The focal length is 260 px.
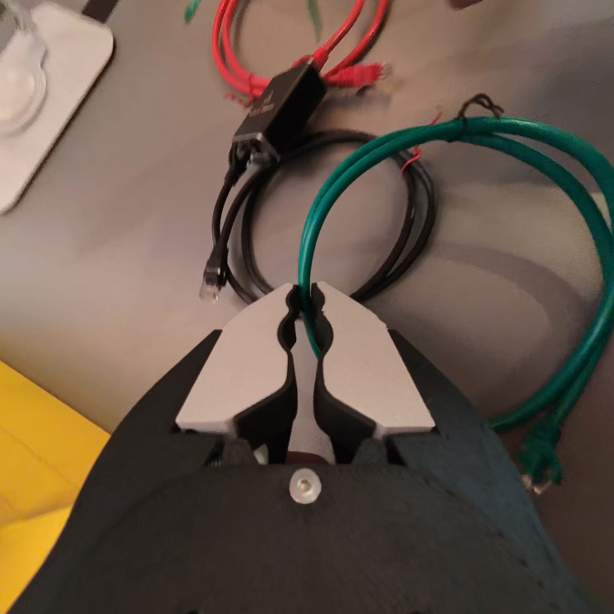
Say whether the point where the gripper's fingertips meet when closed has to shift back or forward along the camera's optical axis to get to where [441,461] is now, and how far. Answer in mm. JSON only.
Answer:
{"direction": "back", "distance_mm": 86}

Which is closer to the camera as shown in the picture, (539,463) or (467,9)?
(539,463)

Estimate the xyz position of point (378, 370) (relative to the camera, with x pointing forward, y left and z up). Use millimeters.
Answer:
(78, -22, -19)

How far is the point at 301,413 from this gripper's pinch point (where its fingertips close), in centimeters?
8.6

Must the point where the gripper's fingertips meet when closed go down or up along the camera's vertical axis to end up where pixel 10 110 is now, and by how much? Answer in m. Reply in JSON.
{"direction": "up", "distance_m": 0.201}

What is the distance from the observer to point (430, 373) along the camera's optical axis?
0.251 ft

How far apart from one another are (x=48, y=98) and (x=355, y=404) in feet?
1.428

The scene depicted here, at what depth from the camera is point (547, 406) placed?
13.9cm

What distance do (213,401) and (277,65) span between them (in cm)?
27.3

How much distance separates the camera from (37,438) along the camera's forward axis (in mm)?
165

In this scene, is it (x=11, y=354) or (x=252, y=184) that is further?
(x=11, y=354)

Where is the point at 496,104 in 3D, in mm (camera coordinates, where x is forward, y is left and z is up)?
(170, -125, 133)

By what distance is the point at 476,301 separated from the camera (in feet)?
0.513

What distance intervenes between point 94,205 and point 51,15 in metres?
0.263

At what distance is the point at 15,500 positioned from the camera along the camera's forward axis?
0.396ft

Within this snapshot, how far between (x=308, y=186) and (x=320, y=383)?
165 millimetres

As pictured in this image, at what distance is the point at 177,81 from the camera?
0.241m

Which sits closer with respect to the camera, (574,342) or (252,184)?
(574,342)

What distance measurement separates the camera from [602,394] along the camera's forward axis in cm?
13.5

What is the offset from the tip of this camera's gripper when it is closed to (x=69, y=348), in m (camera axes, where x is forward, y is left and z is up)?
(0.083, 0.208, -0.047)

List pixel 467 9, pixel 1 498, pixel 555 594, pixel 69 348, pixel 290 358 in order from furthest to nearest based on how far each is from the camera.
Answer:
pixel 69 348 > pixel 467 9 > pixel 1 498 > pixel 290 358 > pixel 555 594

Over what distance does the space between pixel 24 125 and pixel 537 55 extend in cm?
46.5

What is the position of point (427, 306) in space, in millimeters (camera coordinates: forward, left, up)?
(162, -76, 0)

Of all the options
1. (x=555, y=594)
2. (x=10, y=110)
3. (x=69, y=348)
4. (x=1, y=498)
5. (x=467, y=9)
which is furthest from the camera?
(x=10, y=110)

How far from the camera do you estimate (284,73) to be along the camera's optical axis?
17.7 centimetres

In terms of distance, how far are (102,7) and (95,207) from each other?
241 millimetres

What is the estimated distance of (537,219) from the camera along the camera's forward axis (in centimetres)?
15.5
